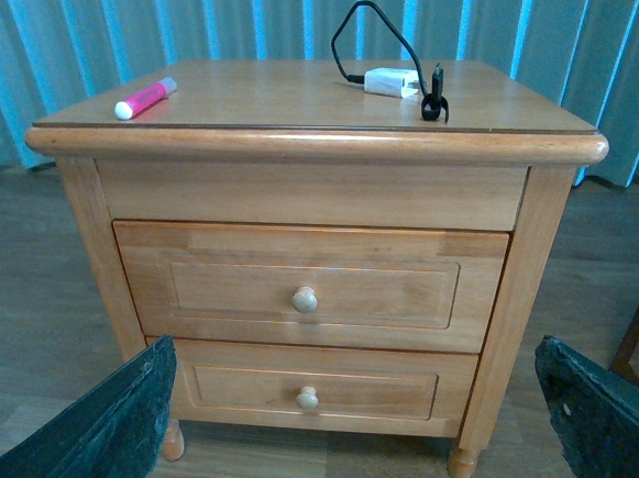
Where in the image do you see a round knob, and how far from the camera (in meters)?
306,298, 0.420 meters
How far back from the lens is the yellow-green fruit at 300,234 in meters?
not in frame
